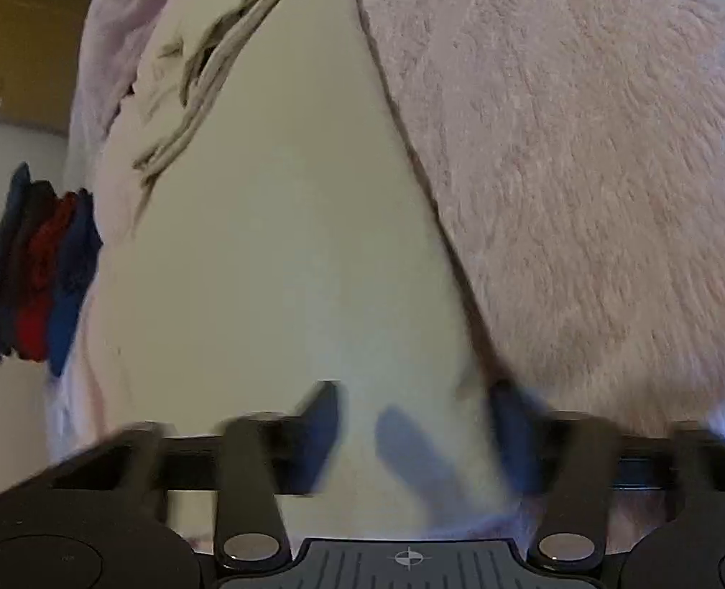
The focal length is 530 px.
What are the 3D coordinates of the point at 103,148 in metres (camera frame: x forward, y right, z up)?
(0.807, -0.447, 0.241)

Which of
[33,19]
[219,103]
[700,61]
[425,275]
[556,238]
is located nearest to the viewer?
[700,61]

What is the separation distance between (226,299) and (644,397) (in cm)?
24.2

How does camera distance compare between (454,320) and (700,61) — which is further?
(454,320)

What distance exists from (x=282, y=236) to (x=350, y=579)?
223 millimetres

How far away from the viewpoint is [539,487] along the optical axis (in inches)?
3.62

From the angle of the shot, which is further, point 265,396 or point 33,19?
point 33,19

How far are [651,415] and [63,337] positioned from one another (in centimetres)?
83.9

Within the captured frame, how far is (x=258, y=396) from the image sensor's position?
0.803ft

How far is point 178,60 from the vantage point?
498 millimetres

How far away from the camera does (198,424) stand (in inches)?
12.56

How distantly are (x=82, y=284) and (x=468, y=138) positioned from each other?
28.97 inches

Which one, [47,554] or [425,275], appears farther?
[425,275]

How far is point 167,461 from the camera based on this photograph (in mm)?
83

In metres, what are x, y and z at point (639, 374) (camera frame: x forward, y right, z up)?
(0.122, 0.070, -0.022)

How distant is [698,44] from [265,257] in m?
0.22

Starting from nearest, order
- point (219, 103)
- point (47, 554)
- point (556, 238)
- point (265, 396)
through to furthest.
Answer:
point (47, 554), point (556, 238), point (265, 396), point (219, 103)

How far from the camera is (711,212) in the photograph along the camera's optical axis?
10.7 centimetres

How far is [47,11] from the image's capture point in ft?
5.27

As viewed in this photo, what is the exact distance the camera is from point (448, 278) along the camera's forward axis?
0.18 meters

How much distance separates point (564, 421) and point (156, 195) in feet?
1.51

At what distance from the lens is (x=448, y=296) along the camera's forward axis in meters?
0.18

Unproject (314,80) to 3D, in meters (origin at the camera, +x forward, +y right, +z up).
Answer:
(0.258, -0.026, 0.110)
